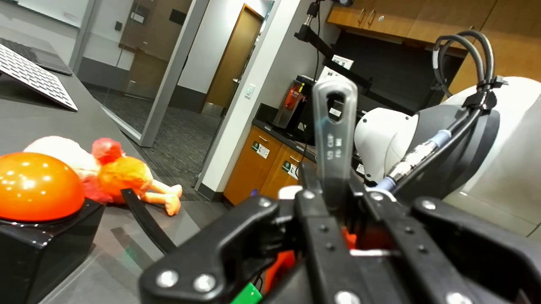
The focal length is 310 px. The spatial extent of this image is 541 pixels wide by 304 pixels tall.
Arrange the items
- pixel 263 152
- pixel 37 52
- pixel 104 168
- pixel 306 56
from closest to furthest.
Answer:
pixel 104 168 → pixel 37 52 → pixel 263 152 → pixel 306 56

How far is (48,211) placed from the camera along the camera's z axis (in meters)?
0.265

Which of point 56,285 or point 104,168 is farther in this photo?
point 104,168

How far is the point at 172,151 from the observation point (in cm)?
460.5

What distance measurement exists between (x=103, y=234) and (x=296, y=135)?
309.7 centimetres

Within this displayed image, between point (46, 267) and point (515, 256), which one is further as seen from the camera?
point (46, 267)

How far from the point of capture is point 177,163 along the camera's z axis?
427.7 cm

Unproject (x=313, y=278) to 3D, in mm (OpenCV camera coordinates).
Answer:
(11, 32, 78)

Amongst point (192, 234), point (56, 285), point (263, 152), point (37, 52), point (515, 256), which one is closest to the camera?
point (515, 256)

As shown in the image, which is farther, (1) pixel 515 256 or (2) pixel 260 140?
(2) pixel 260 140

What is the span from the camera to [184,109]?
18.314 feet

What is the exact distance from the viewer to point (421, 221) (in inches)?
4.65

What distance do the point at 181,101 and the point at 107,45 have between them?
4.600 ft

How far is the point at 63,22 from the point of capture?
4.488 m

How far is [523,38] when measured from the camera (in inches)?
93.21

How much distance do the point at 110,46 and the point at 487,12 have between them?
4.956 metres

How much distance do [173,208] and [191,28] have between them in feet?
14.424

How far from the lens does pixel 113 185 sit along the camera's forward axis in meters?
0.455

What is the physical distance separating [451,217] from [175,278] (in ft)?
0.315

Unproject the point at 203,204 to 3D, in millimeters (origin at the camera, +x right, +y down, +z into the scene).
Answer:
(-765, 584, 3495)

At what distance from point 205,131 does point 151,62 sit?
5.276 ft

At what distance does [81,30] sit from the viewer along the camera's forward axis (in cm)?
464.1

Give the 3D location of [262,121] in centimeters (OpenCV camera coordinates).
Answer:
(-9.4, -35.6, 354.4)
